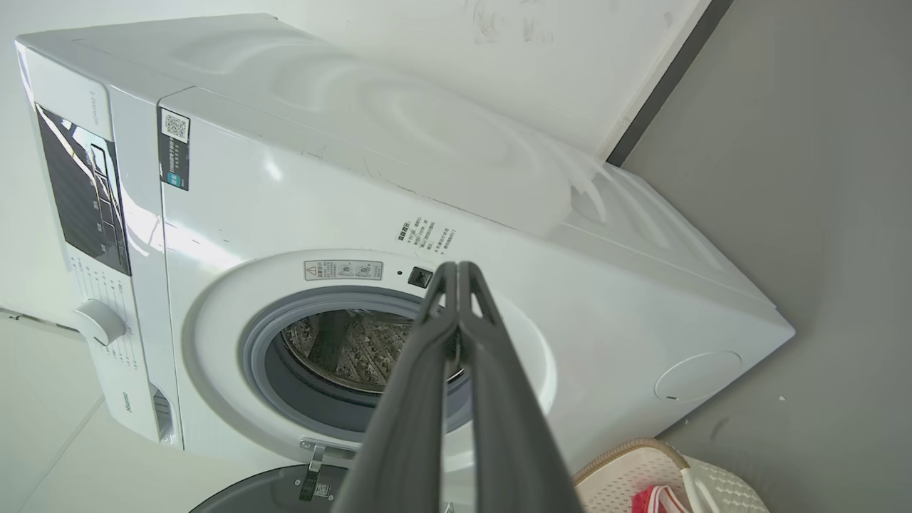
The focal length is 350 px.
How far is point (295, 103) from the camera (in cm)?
34.9
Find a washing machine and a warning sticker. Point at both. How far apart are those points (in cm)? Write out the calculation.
Washing machine: at (273, 175), depth ≈ 28.9 cm
Warning sticker: at (321, 269), depth ≈ 37.0 cm
Gap across the image ≈ 8.2 cm
Depth gap = 37.0 - 28.9 = 8.1 cm
Distance = √(gap across the image² + depth gap²) = √(8.2² + 8.1²) = 11.5 cm
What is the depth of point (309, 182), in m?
0.293
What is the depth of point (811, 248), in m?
0.455
